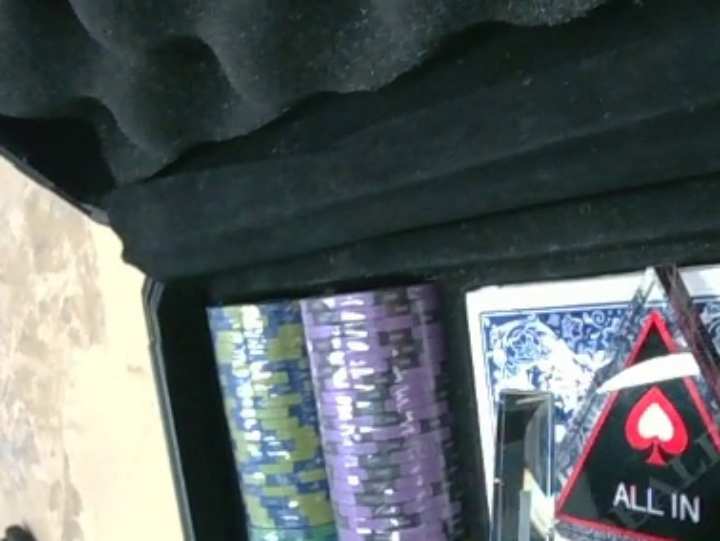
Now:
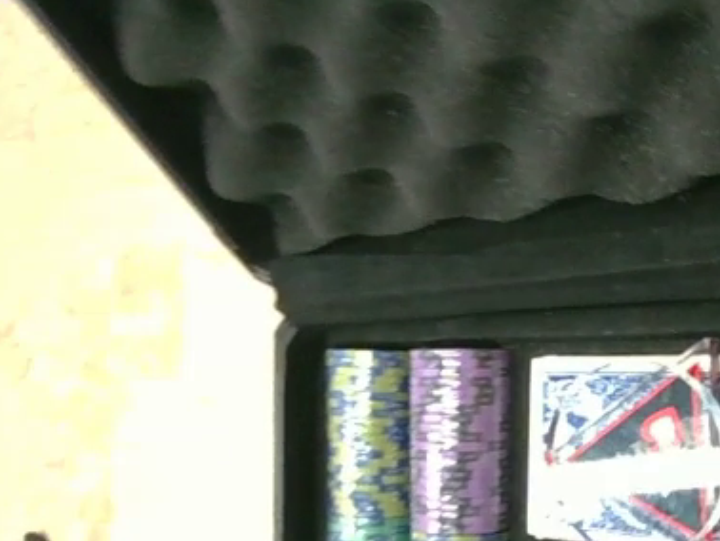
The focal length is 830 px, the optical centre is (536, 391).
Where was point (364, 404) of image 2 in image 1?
[258, 380]
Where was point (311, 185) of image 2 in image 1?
[111, 76]
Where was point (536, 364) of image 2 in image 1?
[471, 302]
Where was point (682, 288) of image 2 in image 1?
[650, 162]
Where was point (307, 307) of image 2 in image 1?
[156, 255]
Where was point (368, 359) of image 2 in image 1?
[254, 317]
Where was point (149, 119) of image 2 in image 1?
out of view
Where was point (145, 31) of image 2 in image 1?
out of view
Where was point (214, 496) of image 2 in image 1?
[165, 482]
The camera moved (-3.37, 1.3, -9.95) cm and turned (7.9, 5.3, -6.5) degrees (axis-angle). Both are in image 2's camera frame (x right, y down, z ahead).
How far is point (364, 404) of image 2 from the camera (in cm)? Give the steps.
In image 1: (258, 380)
Lens distortion: small
Without the rotation = (258, 380) rotated by (-7.9, -5.3, 6.5) degrees = (165, 459)
Shift in x = 165 - 364 = -199 px
Pixels from centre = 165 - 536 = -371 px
Depth = (focal length · move right - pixels from centre · move ahead) / shift = (830 · (-3.37) - (-371) · (-9.95)) / (-199) = (-2797.1 - 3691.45) / (-199) = -6488.55 / (-199) = 32.6 cm
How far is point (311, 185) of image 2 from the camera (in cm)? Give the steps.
In image 1: (111, 76)
Lens distortion: small
Without the rotation = (111, 76) rotated by (-7.9, -5.3, 6.5) degrees = (65, 139)
Shift in x = 65 - 311 = -246 px
Pixels from centre = 65 - 536 = -471 px
Depth = (focal length · move right - pixels from centre · move ahead) / shift = (830 · (-3.37) - (-471) · (-9.95)) / (-246) = (-2797.1 - 4686.45) / (-246) = -7483.55 / (-246) = 30.4 cm
